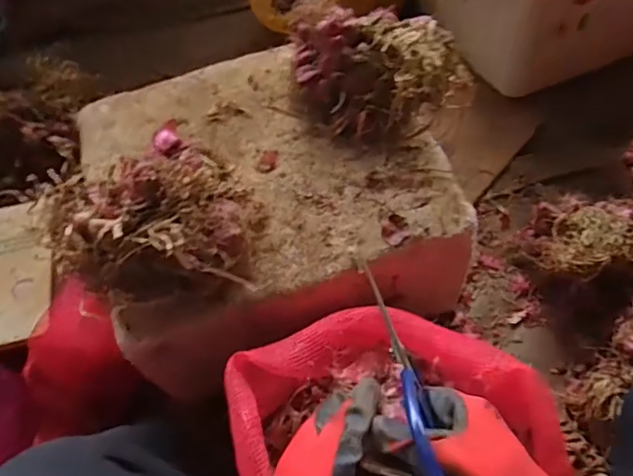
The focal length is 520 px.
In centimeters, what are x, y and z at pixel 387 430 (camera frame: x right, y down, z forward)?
(5.0, 13.6, 36.3)

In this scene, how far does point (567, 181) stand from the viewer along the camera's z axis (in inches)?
38.70

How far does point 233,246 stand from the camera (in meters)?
0.558

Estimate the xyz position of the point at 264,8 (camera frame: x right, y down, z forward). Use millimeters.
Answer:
(-131, -579, 1344)

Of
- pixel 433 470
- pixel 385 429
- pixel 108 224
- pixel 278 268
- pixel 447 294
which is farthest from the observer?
pixel 447 294

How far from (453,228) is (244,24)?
942mm

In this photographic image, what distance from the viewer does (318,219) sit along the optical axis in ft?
2.127

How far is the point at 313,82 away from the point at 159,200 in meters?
0.262

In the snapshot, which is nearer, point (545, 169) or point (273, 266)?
point (273, 266)

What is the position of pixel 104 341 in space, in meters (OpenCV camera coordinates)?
(-0.261, 0.127, 0.654)

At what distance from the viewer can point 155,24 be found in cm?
166.5

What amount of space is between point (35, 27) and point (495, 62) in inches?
48.53

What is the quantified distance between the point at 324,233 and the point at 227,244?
135 mm

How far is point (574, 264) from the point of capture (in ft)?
2.519

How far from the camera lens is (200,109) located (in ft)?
2.478

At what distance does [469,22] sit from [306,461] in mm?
1062

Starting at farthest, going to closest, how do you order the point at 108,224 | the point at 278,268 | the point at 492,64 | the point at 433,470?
the point at 492,64 > the point at 278,268 > the point at 108,224 > the point at 433,470

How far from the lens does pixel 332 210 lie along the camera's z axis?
0.652 m

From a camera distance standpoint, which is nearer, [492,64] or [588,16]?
[588,16]

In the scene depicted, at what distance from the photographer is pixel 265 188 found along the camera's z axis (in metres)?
0.677

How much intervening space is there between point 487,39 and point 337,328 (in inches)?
32.55

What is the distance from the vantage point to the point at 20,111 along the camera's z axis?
1064mm

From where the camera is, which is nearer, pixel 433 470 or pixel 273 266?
pixel 433 470
